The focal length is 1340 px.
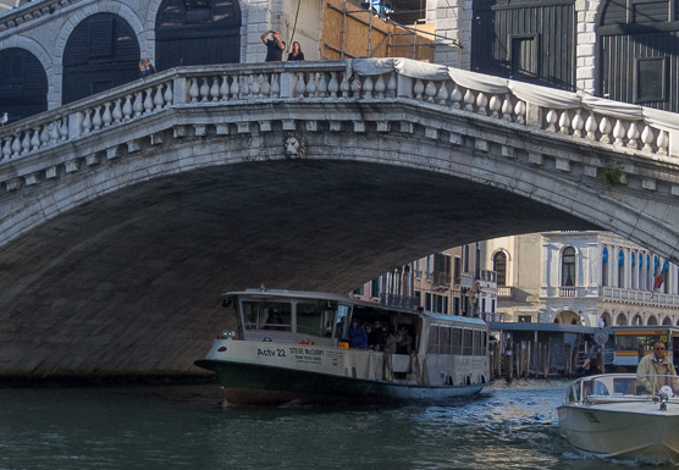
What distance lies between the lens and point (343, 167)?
25373 mm

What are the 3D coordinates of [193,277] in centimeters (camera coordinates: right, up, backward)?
(-374, -109, -3428)

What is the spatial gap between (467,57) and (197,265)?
10016 mm

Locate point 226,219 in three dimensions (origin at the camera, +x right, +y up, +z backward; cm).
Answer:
(-254, 36, -3014)

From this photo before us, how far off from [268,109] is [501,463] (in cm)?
909

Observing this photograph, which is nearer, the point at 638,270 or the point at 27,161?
the point at 27,161

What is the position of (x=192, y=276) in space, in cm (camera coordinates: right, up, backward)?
(-375, -106, -3412)

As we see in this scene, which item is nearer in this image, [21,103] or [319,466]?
[319,466]

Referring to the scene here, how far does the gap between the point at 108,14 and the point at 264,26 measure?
429cm

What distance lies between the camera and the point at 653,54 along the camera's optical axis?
2523 centimetres

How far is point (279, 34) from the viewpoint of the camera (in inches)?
1116

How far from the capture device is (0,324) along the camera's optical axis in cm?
3034

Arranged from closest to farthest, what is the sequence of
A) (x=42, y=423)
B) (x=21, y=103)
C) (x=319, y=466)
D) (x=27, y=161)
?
(x=319, y=466) < (x=42, y=423) < (x=27, y=161) < (x=21, y=103)

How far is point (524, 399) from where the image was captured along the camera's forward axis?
127 feet

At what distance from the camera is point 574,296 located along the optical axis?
73232 mm

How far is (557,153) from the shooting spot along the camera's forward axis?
71.4 feet

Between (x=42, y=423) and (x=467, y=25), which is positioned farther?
(x=467, y=25)

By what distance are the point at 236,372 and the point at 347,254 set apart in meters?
11.1

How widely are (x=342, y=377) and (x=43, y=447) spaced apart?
1119 centimetres

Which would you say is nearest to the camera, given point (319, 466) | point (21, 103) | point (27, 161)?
point (319, 466)

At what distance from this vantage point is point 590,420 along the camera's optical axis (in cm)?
1804

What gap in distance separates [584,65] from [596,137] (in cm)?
452

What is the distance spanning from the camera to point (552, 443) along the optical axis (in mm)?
21026
